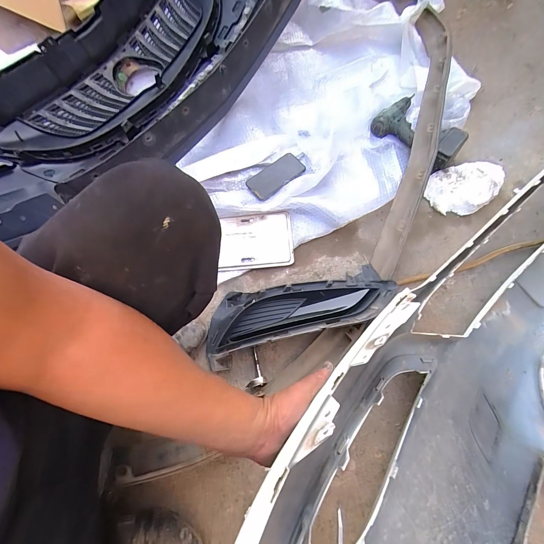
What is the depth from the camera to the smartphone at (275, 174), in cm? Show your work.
Opposite edges: (252, 193), (299, 159)
Real size parallel to the image plane ≈ 15.8 cm
Size in the image = √((299 - 252)² + (193 - 159)²) = 58 px
Focal length ≈ 280 px
Distance = focal length · real size / size in the image = 280 · 15.8 / 58 = 76.3 cm
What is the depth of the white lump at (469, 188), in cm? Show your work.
Opposite edges: (423, 196), (505, 175)
Real size parallel to the image plane ≈ 21.8 cm
Size in the image = √((505 - 423)² + (196 - 175)²) = 85 px
Distance = focal length · real size / size in the image = 280 · 21.8 / 85 = 71.8 cm
